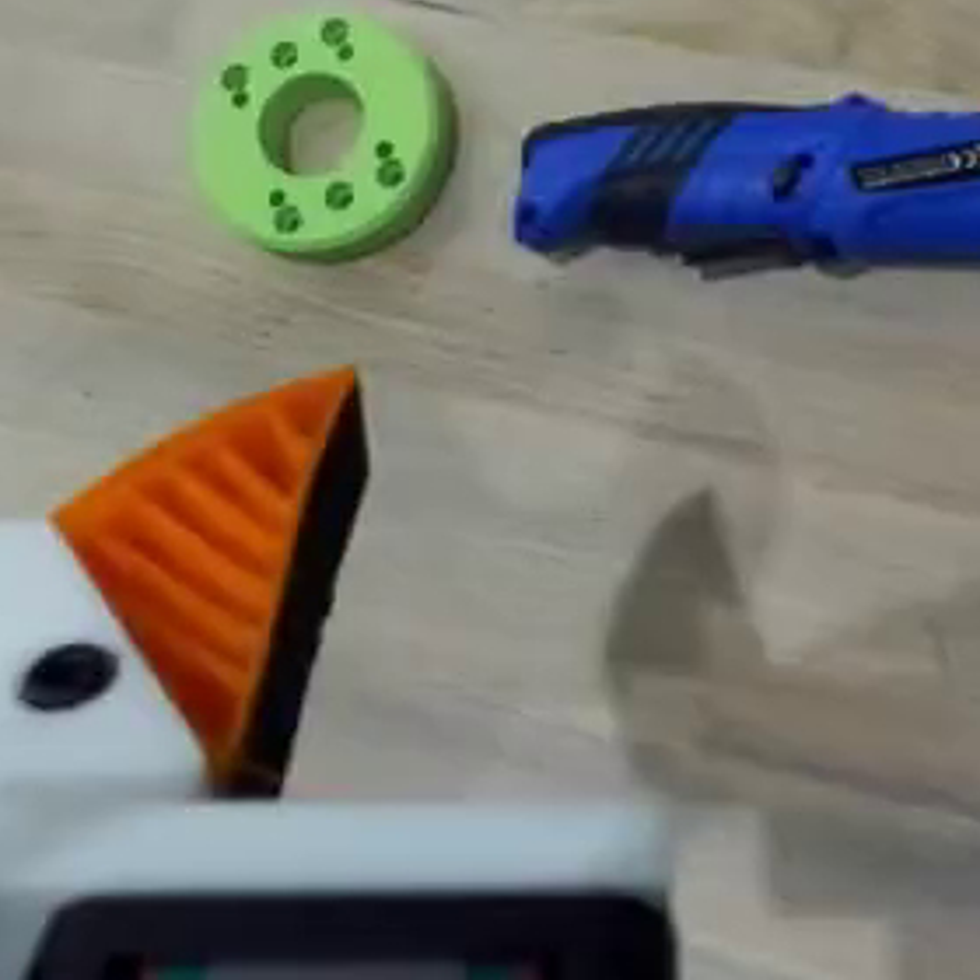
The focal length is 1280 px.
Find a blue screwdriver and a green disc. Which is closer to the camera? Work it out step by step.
Blue screwdriver: at (855, 180), depth ~ 38.7 cm
Green disc: at (327, 215), depth ~ 43.1 cm
Comparison: 38.7 < 43.1
Answer: blue screwdriver
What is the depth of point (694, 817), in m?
0.394
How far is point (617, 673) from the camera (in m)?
0.407
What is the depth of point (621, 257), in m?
0.436
